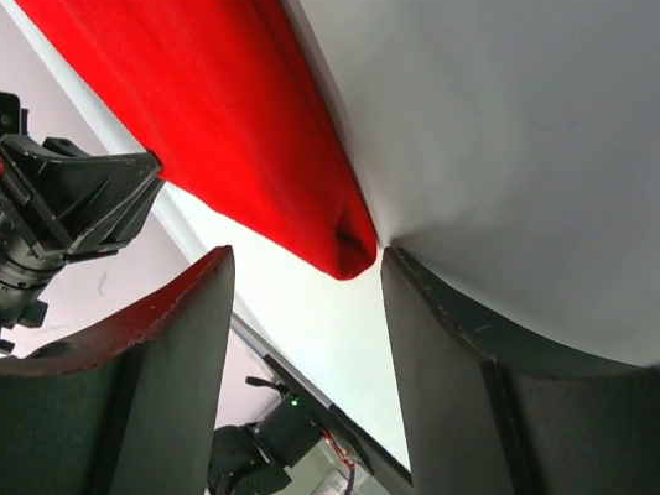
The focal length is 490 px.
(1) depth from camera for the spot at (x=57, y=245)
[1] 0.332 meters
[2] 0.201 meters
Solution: [1] 0.332 meters
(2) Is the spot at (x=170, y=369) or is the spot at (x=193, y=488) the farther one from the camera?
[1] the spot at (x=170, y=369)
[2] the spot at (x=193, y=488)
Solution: [2] the spot at (x=193, y=488)
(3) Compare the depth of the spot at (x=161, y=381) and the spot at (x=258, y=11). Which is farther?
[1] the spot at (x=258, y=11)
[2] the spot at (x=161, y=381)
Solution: [1] the spot at (x=258, y=11)
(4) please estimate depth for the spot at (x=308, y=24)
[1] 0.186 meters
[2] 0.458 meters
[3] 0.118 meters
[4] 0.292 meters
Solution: [3] 0.118 meters
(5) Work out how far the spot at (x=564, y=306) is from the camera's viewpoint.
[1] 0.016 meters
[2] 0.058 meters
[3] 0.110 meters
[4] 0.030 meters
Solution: [3] 0.110 meters
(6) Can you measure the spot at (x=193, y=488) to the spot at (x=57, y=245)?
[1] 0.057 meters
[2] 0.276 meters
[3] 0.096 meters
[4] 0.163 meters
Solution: [2] 0.276 meters
